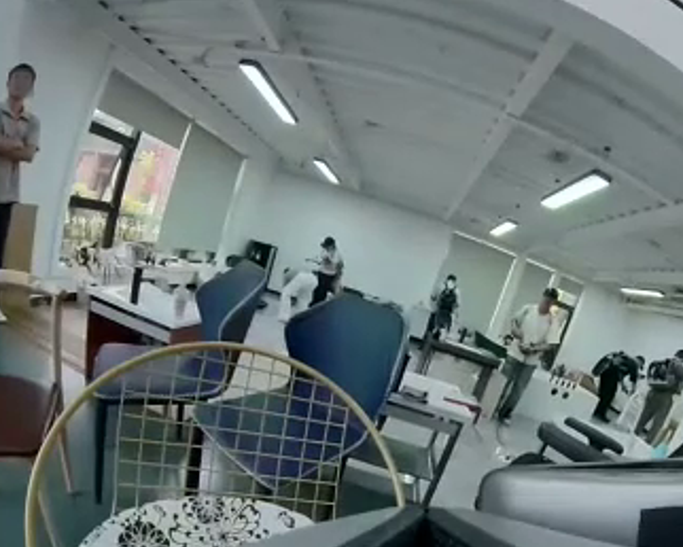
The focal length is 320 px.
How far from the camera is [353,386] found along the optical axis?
93.1 centimetres

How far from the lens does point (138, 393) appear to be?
2.705 feet

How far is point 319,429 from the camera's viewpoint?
2.837 ft

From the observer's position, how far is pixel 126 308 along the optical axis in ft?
4.577

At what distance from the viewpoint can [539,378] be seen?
12.012 feet
